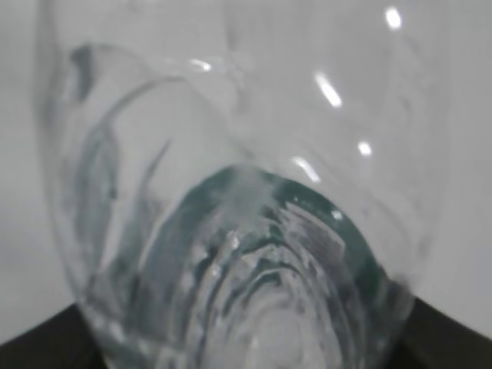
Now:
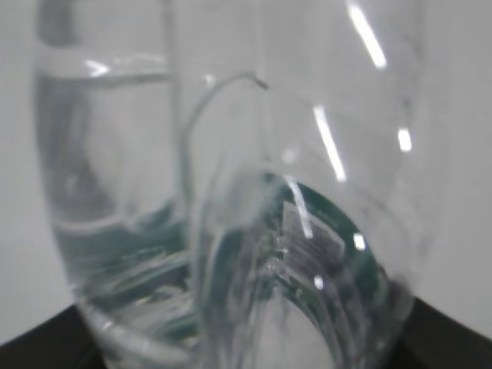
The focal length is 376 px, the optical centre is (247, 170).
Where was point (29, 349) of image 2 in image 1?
on the gripper
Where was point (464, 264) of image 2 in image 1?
out of view
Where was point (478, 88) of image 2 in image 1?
out of view
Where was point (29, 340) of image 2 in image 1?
on the gripper
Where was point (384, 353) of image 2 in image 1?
on the gripper
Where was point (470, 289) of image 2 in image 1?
out of view
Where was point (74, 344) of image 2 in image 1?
on the gripper
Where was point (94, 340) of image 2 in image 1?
on the gripper
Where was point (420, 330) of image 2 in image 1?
on the gripper
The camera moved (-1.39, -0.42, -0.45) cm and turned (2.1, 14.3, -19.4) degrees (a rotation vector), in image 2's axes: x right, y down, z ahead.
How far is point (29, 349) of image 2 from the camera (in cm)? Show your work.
In image 1: it moves with the camera, so can't triangulate
Estimated depth: about 6.3 cm
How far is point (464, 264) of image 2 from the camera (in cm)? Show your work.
In image 1: out of view, so can't triangulate
Estimated depth: about 25.2 cm
